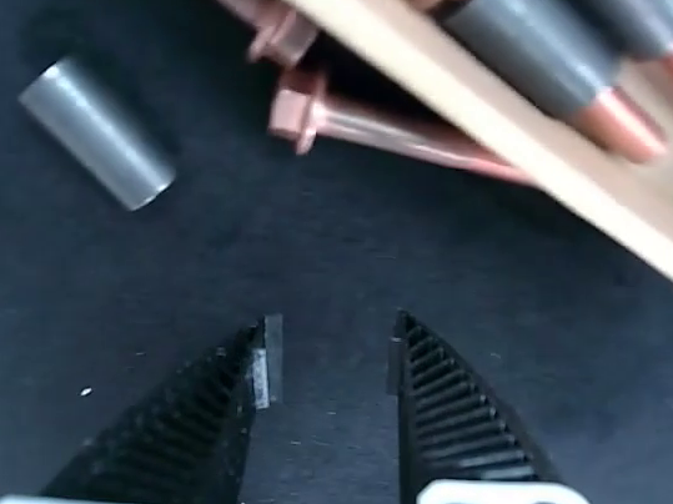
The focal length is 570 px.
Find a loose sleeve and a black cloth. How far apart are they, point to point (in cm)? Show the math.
Loose sleeve: at (96, 134), depth ≈ 13.6 cm
Black cloth: at (350, 253), depth ≈ 15.1 cm
Offset in the image plane ≈ 6.7 cm
Depth offset = 15.1 - 13.6 = 1.5 cm
Straight-line distance = sqrt(offset in the image plane^2 + depth offset^2) = sqrt(6.7^2 + 1.5^2) = 6.9 cm
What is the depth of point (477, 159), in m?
0.131
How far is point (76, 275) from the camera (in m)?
0.165
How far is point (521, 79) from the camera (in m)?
0.119
